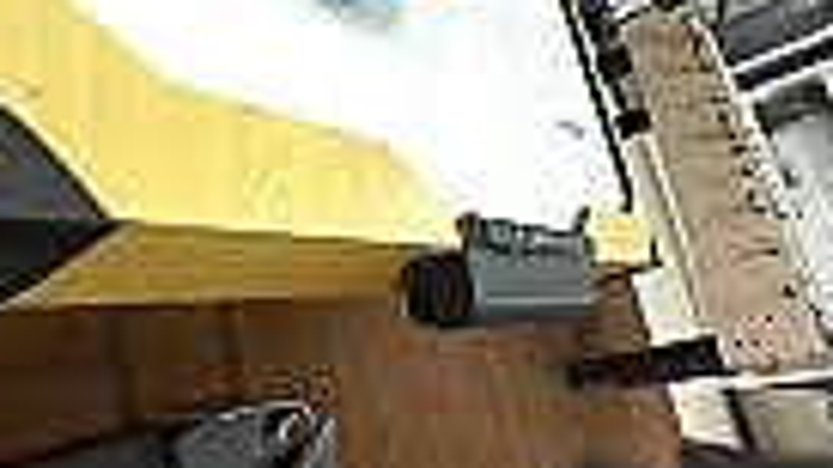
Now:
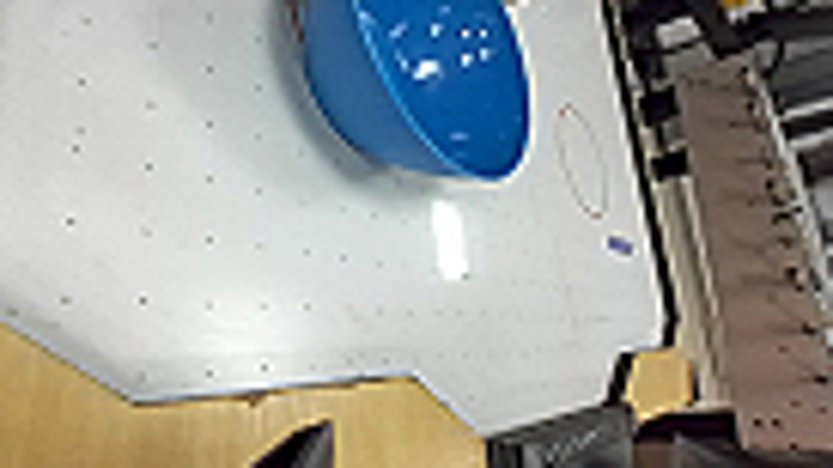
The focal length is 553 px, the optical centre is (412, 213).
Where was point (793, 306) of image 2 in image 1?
[756, 229]
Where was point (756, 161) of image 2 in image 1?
[709, 100]
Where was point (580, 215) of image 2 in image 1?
[527, 89]
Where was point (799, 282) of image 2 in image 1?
[758, 205]
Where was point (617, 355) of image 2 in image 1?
[579, 208]
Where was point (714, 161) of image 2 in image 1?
[670, 106]
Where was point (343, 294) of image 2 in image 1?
[320, 80]
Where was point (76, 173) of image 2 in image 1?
out of view
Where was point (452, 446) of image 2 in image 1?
[425, 206]
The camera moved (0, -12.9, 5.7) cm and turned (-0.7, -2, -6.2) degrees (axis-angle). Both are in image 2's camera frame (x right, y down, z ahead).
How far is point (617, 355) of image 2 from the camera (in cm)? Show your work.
Match in image 1: (579, 208)
Lens distortion: small
Corrected for the turn = (579, 208) rotated by (0.7, 2, 6.2) degrees = (600, 220)
Disparity in y = 220 - 355 = -135 px
Pixels from centre = 220 - 213 = 7 px
Depth = (focal length * move down - pixels from centre * move ahead) / disparity = (553 * (-12.9) - 7 * 5.7) / (-135) = (-7133.7 - 39.9) / (-135) = -7173.6 / (-135) = 53.1 cm
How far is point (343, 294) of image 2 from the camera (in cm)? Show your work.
Match in image 1: (320, 80)
Lens distortion: small
Corrected for the turn = (320, 80) rotated by (0.7, 2, 6.2) degrees = (355, 65)
Disparity in y = 65 - 294 = -229 px
Pixels from centre = 65 - 213 = -148 px
Depth = (focal length * move down - pixels from centre * move ahead) / disparity = (553 * (-12.9) - (-148) * 5.7) / (-229) = (-7133.7 - (-843.6)) / (-229) = -6290.1 / (-229) = 27.5 cm
